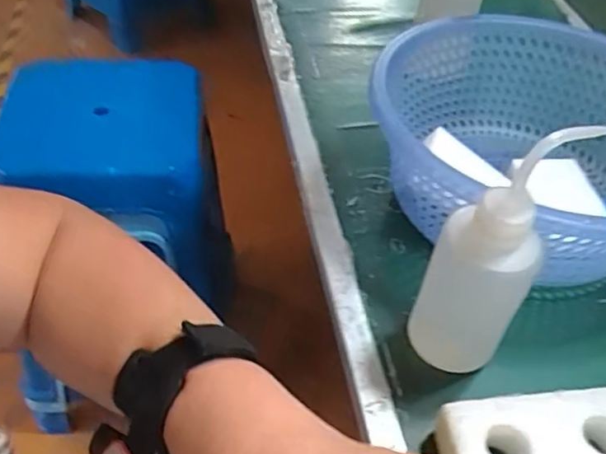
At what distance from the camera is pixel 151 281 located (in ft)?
1.104

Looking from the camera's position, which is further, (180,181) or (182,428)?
(180,181)

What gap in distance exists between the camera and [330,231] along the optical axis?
50.6 cm

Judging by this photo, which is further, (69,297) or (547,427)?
(547,427)

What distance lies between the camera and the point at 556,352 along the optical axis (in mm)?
443

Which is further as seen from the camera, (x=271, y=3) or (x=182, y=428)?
(x=271, y=3)

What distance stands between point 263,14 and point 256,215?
1.035 metres

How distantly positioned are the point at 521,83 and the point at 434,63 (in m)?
0.100

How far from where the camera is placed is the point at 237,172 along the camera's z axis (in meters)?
1.794

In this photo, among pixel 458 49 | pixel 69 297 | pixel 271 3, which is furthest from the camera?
pixel 271 3

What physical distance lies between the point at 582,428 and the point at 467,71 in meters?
0.345

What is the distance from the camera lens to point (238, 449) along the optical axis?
257mm

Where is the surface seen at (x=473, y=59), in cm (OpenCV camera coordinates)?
(15.8, -15.5, 58.3)

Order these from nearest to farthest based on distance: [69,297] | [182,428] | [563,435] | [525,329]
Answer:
[182,428]
[69,297]
[563,435]
[525,329]

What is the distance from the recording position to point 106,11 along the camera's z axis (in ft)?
6.253

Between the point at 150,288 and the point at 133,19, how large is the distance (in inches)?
68.37

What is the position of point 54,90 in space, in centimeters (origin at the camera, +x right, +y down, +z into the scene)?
(-34.0, -18.8, 86.9)

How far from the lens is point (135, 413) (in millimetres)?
298

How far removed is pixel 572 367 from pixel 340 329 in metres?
0.165

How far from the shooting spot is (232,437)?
26.0 cm

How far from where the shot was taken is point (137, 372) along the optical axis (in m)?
0.296

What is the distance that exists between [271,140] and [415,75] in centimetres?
119.1

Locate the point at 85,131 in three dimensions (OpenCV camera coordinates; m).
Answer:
(-0.297, -0.130, 0.862)
